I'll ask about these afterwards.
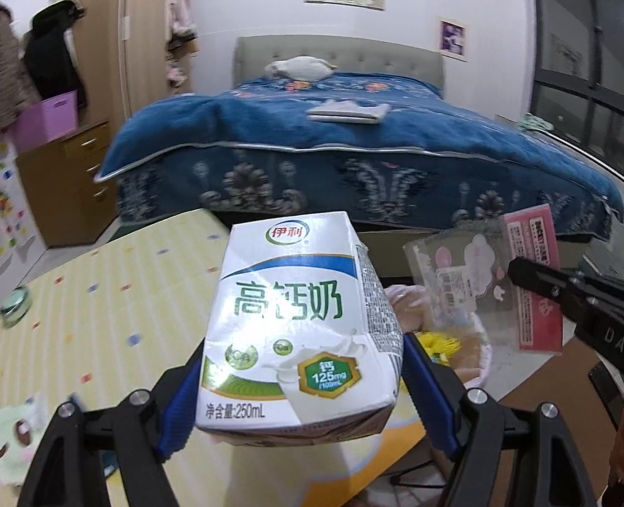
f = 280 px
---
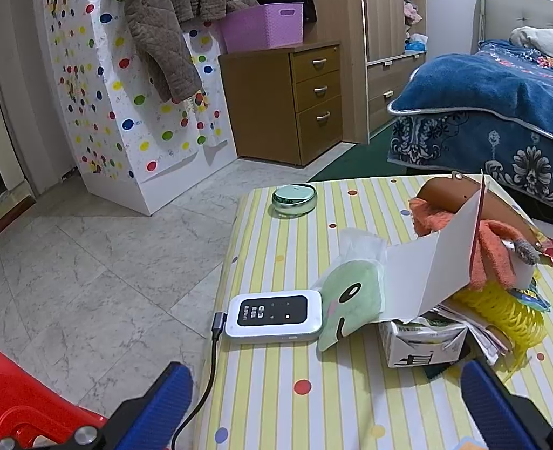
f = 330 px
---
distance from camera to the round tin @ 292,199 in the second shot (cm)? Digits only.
49.0
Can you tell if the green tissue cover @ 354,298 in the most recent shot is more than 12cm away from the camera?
Yes
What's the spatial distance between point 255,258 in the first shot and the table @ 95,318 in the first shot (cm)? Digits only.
27.4
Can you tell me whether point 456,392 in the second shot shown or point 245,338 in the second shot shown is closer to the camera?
point 456,392 in the second shot shown
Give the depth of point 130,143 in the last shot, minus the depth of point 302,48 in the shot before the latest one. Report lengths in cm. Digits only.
-58.2
